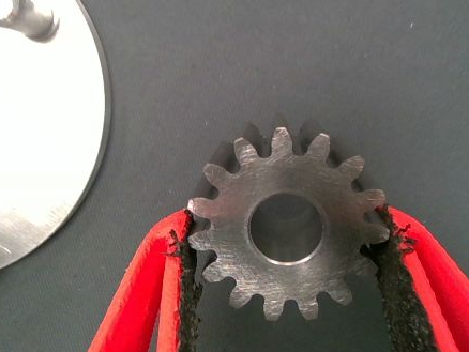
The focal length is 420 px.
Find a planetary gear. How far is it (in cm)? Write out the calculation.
Location: (294, 172)
Edges: (286, 127), (290, 299)
Size in the image = √((290 - 286)² + (299 - 127)²) = 172 px
Actual size ≈ 3.6 cm
Distance from the camera = focal length × actual size / size in the image = 420 × 3.6 / 172 = 8.8 cm
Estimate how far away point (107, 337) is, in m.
0.063
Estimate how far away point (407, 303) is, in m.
0.072
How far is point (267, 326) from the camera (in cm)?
16.3
